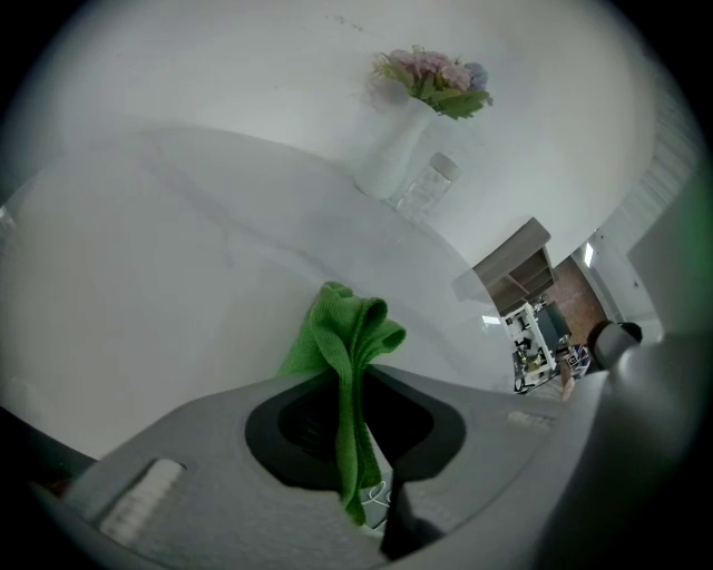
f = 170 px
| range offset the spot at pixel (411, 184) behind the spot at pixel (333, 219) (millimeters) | 75 |
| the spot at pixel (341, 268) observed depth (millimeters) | 180 |
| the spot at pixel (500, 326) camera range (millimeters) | 303 |
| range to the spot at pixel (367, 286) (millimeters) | 182 |
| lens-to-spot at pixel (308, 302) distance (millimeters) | 141 |
